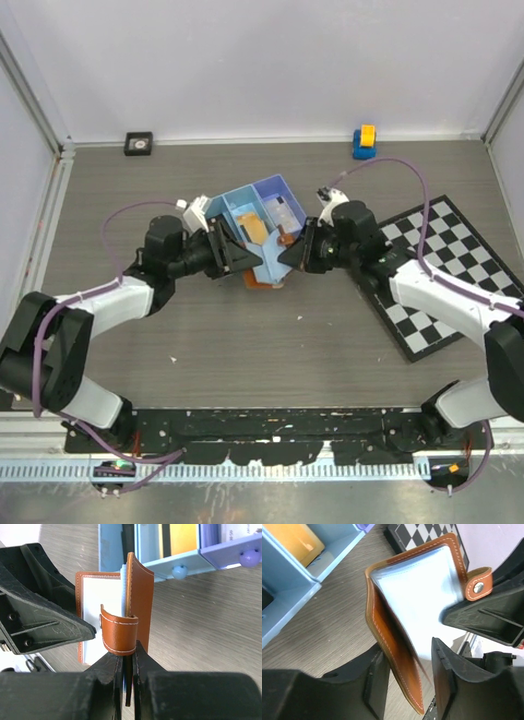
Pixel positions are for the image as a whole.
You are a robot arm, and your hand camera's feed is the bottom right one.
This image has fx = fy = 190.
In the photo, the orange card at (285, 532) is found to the left of the gripper.
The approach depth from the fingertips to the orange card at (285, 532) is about 8.7 cm.
